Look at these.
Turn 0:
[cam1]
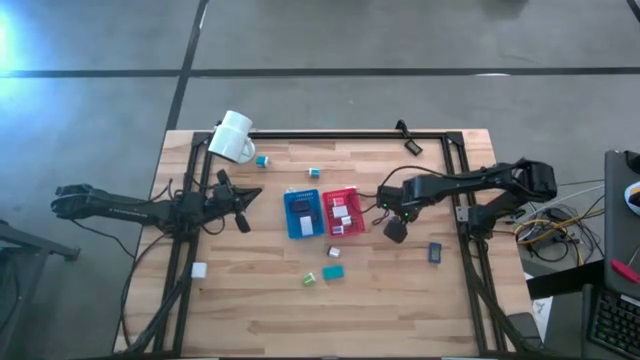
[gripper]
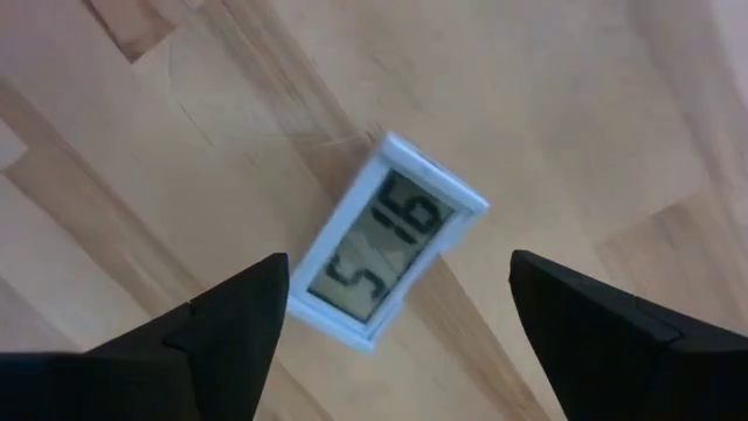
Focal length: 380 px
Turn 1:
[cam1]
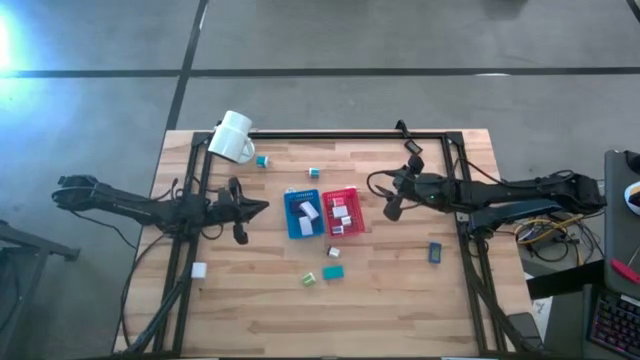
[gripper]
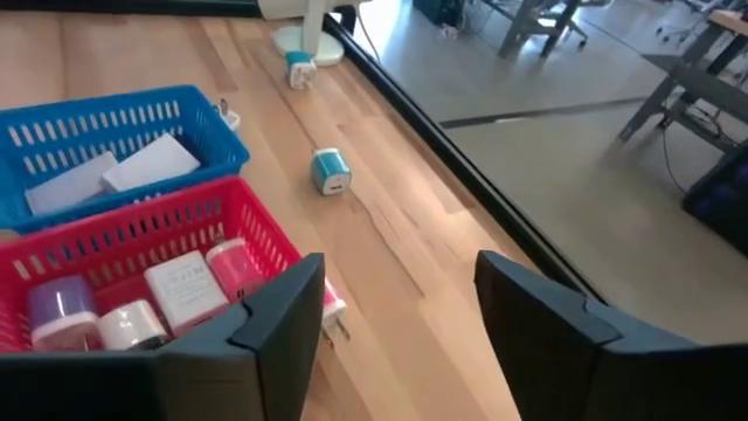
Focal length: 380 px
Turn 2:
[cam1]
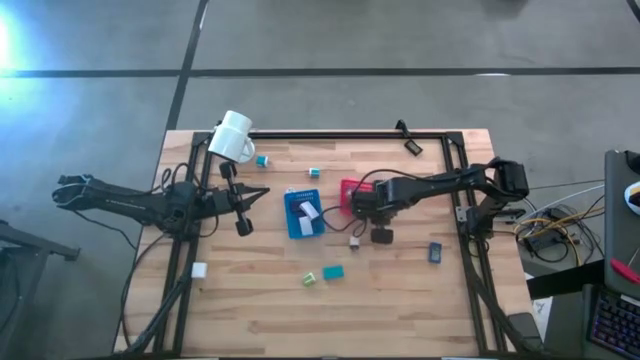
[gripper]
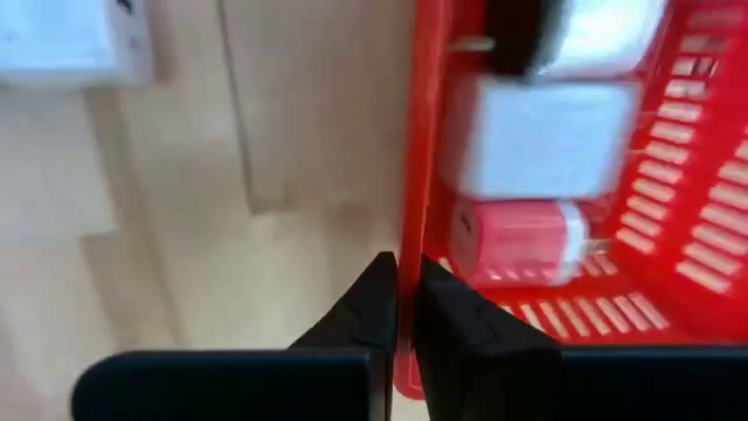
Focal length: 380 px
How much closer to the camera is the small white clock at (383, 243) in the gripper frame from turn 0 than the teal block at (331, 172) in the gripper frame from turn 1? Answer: 0.231 metres
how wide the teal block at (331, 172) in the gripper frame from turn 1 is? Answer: about 0.038 metres
